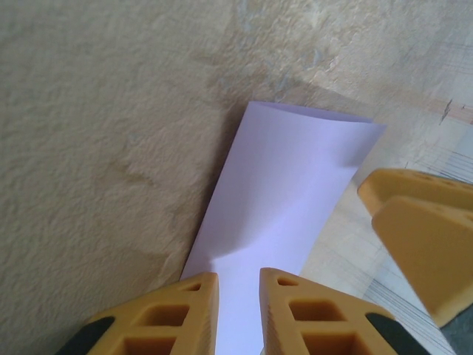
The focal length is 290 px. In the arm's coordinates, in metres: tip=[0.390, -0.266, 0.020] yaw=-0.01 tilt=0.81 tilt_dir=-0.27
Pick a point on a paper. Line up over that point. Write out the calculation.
Paper: at (294, 158)
Where the gripper would land: (229, 275)
Offset right in the picture ≈ 0.020 m
Offset up in the picture ≈ 0.039 m
Picture right, in the arm's axes = (cos(yaw), sin(yaw)) = (cos(-0.01), sin(-0.01)) = (1.000, -0.010)
Picture up, in the arm's axes = (-sin(yaw), cos(yaw)) = (0.010, 1.000)
Move = offset right × picture right + offset up × picture up = 0.020 × (1.000, -0.010) + 0.039 × (0.010, 1.000) = (0.020, 0.039) m
New position = tip + move = (0.390, -0.266) + (0.020, 0.039) = (0.410, -0.227) m
Distance to move = √(0.020² + 0.039²) = 0.044 m
Already lined up (within 0.02 m)? 0.044 ≥ 0.02, so no
